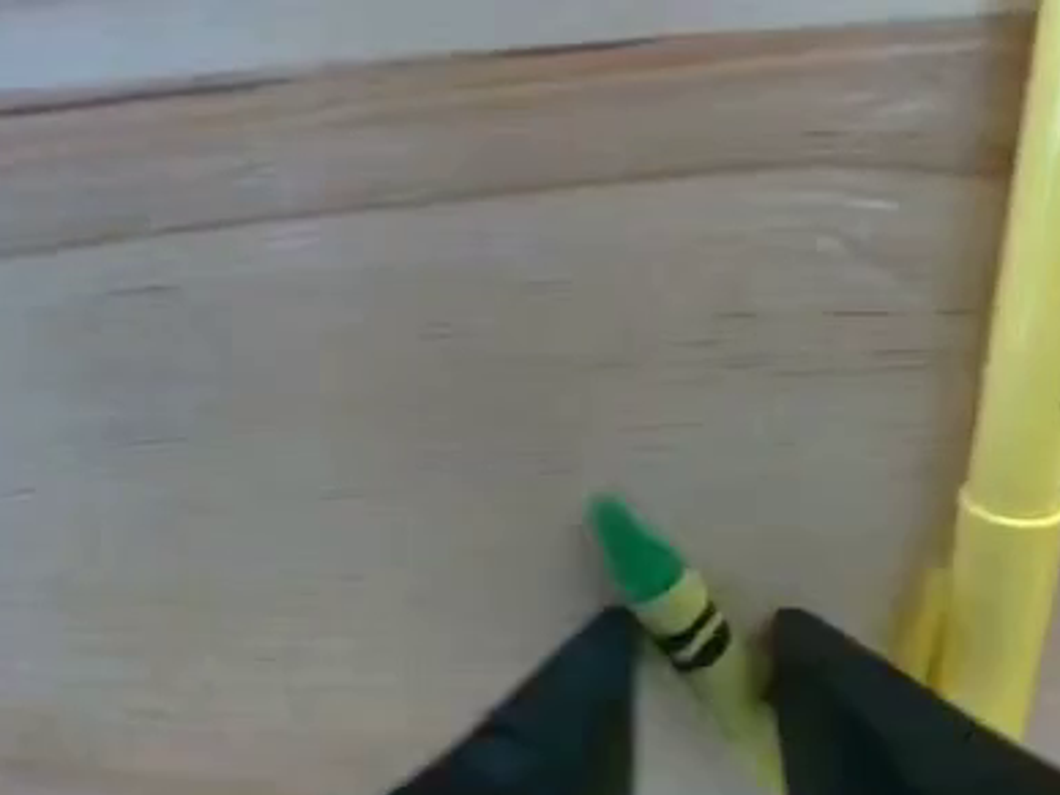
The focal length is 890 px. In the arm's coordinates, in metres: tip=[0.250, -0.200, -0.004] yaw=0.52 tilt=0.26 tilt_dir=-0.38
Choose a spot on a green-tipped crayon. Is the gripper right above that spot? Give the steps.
Green-tipped crayon: pixel (667, 586)
Spot straight below the gripper: (713, 653)
Error right in the image ≈ -0.007 m
Error up in the image ≈ 0.016 m
Image right, in the arm's axes = (cos(yaw), sin(yaw)) = (cos(0.52), sin(0.52)) = (0.868, 0.497)
Image up, in the arm's axes = (-sin(yaw), cos(yaw)) = (-0.497, 0.868)
Move = error right × image right + error up × image up = -0.007 × (0.868, 0.497) + 0.016 × (-0.497, 0.868) = (-0.014, 0.010) m
New position = tip + move = (0.250, -0.200) + (-0.014, 0.010) = (0.236, -0.190) m
Distance to move = √((-0.014)² + 0.010²) = 0.017 m
Lined up (within 0.02 m)? 0.017 < 0.02, so yes
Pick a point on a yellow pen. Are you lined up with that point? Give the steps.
Yellow pen: pixel (1036, 329)
Spot straight below the gripper: (713, 653)
Error right in the image ≈ 0.025 m
Error up in the image ≈ 0.044 m
Image right, in the arm's axes = (cos(yaw), sin(yaw)) = (cos(0.52), sin(0.52)) = (0.868, 0.497)
Image up, in the arm's axes = (-sin(yaw), cos(yaw)) = (-0.497, 0.868)
Move = error right × image right + error up × image up = 0.025 × (0.868, 0.497) + 0.044 × (-0.497, 0.868) = (0.000, 0.051) m
New position = tip + move = (0.250, -0.200) + (0.000, 0.051) = (0.250, -0.149) m
Distance to move = √(0.000² + 0.051²) = 0.051 m
Lined up (within 0.02 m)? 0.051 ≥ 0.02, so no
